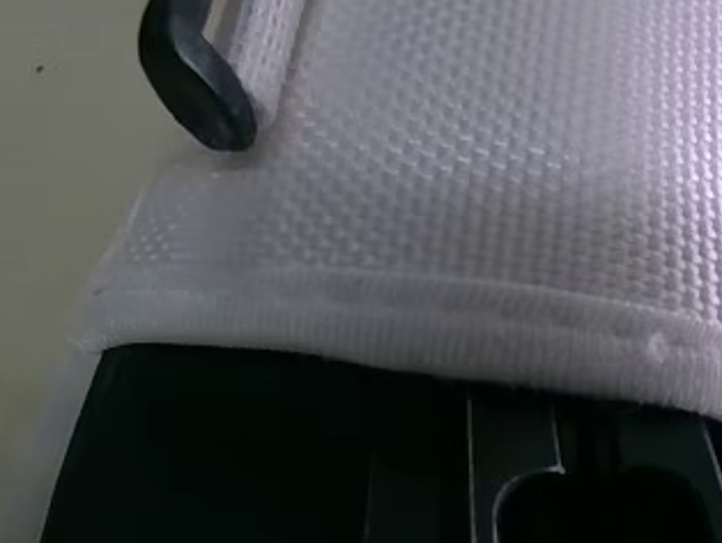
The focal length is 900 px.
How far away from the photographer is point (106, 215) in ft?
0.325

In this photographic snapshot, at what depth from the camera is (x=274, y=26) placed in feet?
0.245

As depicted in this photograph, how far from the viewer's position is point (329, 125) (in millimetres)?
73

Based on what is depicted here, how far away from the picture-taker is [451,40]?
7.2 centimetres

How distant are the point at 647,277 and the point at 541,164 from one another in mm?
12

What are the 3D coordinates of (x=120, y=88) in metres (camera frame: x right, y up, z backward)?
(-0.028, 0.021, -0.107)

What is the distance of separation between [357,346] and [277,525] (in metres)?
0.015

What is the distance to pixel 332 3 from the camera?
0.252 ft

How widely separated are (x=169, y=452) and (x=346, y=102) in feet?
0.101

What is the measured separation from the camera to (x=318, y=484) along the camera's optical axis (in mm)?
70

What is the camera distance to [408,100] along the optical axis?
2.82 inches

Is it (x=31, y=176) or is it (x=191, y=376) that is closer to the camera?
(x=191, y=376)

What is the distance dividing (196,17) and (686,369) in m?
0.044

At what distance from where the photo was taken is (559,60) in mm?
70

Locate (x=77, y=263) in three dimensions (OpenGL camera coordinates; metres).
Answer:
(-0.028, 0.001, -0.095)

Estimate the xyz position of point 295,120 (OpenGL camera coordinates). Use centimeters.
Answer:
(-0.5, 1.2, -7.4)

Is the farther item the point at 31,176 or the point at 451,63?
the point at 31,176

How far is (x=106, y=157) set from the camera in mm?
102

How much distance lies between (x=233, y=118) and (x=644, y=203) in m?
0.032

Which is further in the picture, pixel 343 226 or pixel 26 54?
pixel 26 54

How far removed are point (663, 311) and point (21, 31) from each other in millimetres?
81
